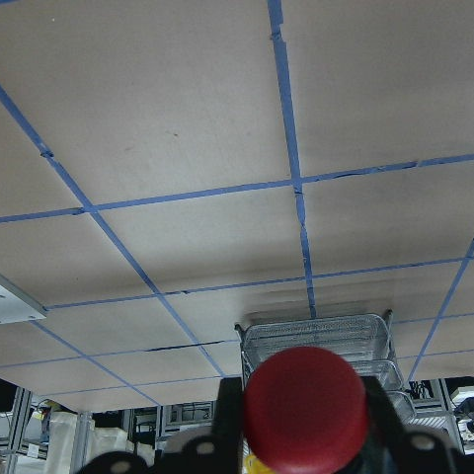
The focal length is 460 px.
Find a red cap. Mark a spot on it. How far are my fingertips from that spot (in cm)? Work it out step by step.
Where the fingertips would meet: at (297, 402), depth ~ 16.0 cm
Red cap: at (304, 395), depth ~ 13.1 cm
Ahead = object depth - fingertip depth = 13.1 - 16.0 = -2.9 cm
Right of the fingertips ~ 0.0 cm
Down from the fingertips ~ -1.3 cm
Total distance = sqrt(ahead**2 + right**2 + down**2) = sqrt((-2.9)**2 + 0.0**2 + (-1.3)**2) = 3.2 cm
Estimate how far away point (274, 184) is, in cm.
51.3
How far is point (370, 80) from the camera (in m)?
0.399
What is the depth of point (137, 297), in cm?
73.7
